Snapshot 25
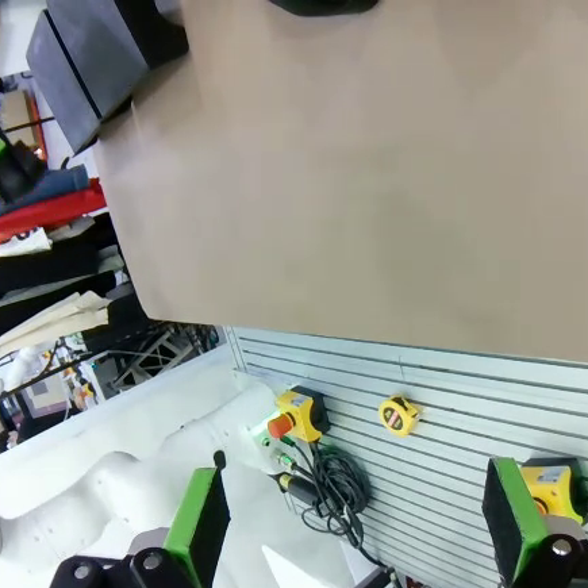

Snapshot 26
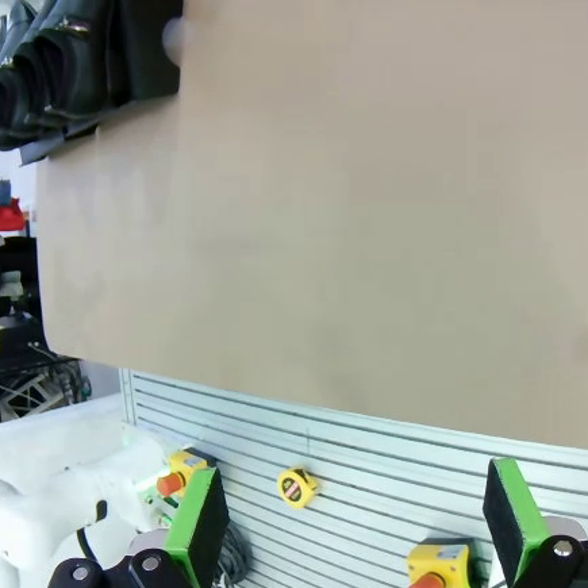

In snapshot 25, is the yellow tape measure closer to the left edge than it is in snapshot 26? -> No.
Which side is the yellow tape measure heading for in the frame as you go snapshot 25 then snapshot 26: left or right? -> Left.
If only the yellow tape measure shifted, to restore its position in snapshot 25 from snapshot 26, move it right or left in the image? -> Right.
